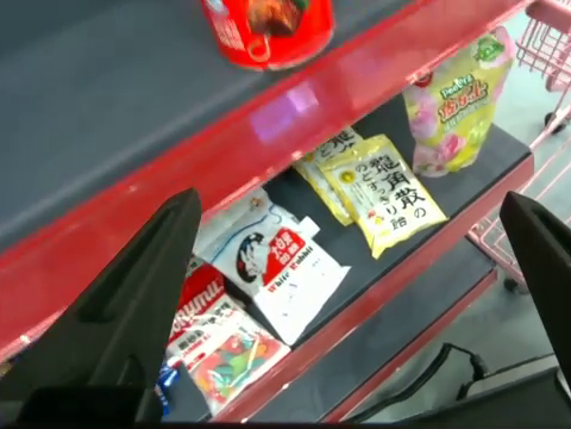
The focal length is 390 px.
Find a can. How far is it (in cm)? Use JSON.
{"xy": [273, 33], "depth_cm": 18.3}
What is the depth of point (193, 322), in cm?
53.5
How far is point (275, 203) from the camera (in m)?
0.664
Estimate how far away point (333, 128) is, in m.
0.224
